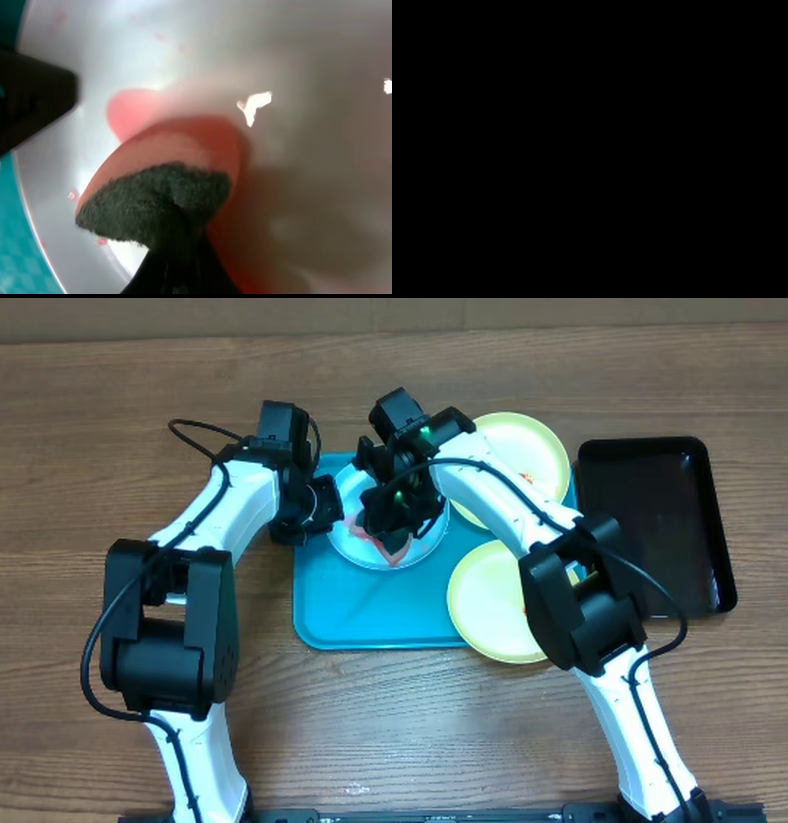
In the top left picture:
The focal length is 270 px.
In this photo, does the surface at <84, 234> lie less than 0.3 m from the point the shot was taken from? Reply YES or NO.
YES

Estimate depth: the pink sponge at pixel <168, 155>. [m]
0.081 m

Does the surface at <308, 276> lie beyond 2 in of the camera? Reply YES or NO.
YES

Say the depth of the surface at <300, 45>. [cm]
7.2 cm

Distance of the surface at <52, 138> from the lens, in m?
0.115 m

